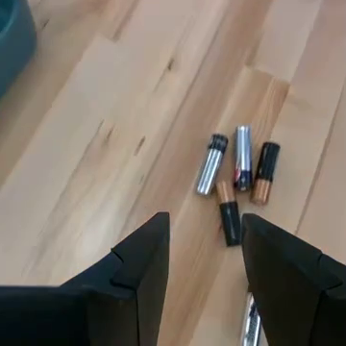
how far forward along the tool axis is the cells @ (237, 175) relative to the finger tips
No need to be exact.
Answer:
13 centimeters
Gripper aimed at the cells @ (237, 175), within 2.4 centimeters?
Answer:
nope
